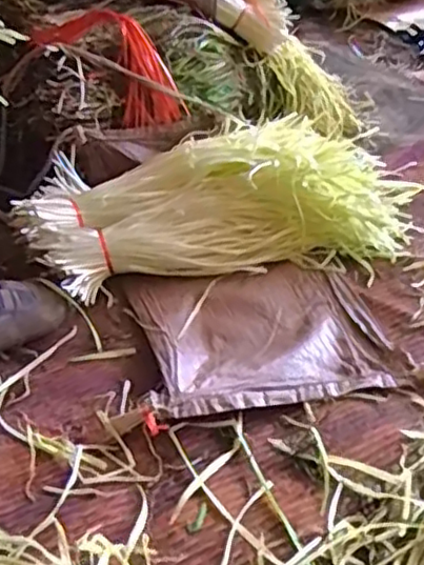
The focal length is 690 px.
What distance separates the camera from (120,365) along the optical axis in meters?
0.955

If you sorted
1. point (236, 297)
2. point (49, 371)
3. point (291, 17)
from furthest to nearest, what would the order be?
point (291, 17) → point (236, 297) → point (49, 371)

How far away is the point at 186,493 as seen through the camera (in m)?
0.791

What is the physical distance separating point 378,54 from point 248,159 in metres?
1.012

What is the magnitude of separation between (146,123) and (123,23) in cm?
18.1

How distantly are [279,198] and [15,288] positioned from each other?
0.423 meters

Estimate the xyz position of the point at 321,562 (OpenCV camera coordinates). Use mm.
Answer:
(111, 281, 730)

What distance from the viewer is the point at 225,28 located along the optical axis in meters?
1.331

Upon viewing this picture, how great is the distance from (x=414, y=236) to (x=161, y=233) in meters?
0.428

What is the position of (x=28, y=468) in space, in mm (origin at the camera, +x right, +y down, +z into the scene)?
(-210, 212, 819)

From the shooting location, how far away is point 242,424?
34.45 inches

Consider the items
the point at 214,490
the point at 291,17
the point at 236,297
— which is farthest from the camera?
the point at 291,17

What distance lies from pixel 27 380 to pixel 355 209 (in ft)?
1.800

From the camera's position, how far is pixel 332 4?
6.854 ft

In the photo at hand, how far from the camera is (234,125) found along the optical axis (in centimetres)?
126.6

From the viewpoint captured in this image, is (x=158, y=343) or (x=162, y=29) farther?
(x=162, y=29)

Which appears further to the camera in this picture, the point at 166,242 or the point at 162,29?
the point at 162,29

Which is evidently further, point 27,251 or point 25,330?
point 27,251

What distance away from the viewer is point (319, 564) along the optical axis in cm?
72.8

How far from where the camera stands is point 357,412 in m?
0.890

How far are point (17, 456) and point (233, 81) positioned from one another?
0.813m

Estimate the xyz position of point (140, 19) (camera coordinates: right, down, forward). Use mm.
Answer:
(-134, -492, 1249)

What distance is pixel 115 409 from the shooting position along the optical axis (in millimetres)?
900
